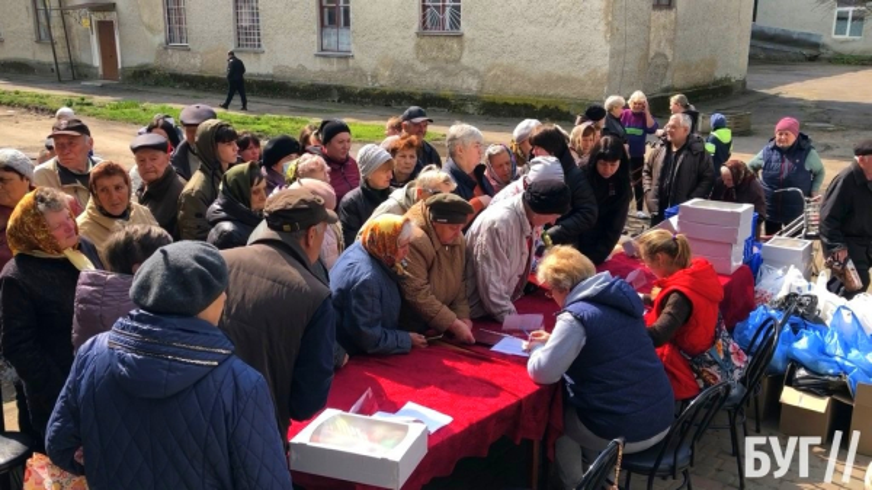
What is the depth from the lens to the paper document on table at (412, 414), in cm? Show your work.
Opposite edges: (373, 414), (452, 420)
Real size across the line of sight ≈ 34.7 cm
Apparent size = √((452 - 373)² + (420 - 414)²) = 79 px
Focal length ≈ 770 px
Distance from the camera = focal length · real size / apparent size = 770 · 34.7 / 79 = 338.2 cm
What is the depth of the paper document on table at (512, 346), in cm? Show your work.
Opposite edges: (490, 348), (529, 355)
Real size across the line of sight ≈ 21.1 cm
Apparent size = √((529 - 490)² + (355 - 348)²) = 40 px
Distance from the camera = focal length · real size / apparent size = 770 · 21.1 / 40 = 406.2 cm
